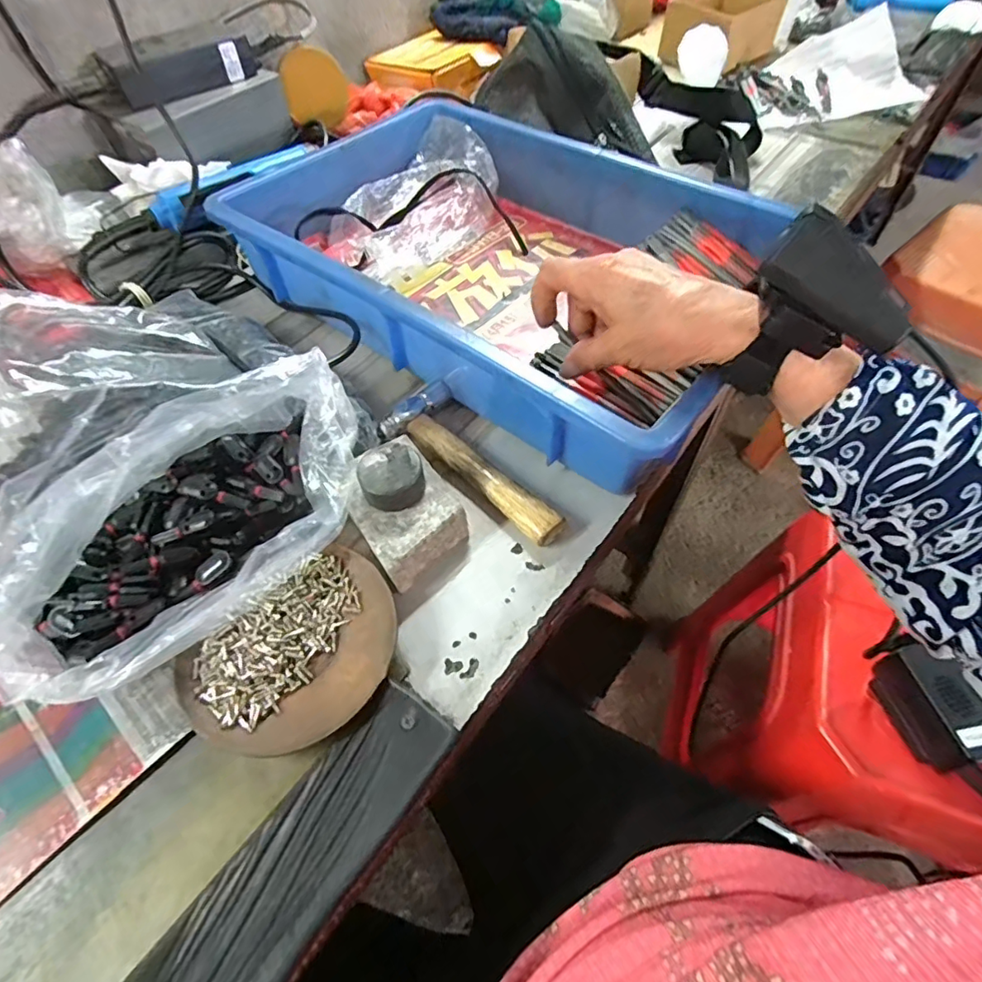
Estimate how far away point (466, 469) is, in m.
0.36
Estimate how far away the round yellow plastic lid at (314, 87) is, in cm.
58.3
